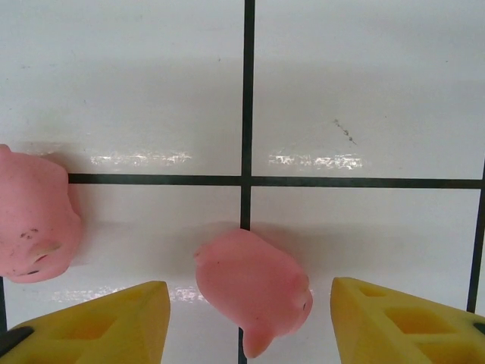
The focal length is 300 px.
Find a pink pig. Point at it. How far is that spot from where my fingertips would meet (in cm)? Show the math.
Where the fingertips would meet: pixel (248, 295), depth: about 9.3 cm
Pink pig: pixel (251, 280), depth: about 10.1 cm
Ahead = object depth - fingertip depth = 10.1 - 9.3 = 0.8 cm
Right of the fingertips: about 0.1 cm
Down from the fingertips: about -0.2 cm
Total distance = sqrt(ahead^2 + right^2 + down^2) = sqrt(0.8^2 + 0.1^2 + (-0.2)^2) = 0.8 cm
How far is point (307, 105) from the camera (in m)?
0.116
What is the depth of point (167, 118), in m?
0.115
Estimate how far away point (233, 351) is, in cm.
12.8
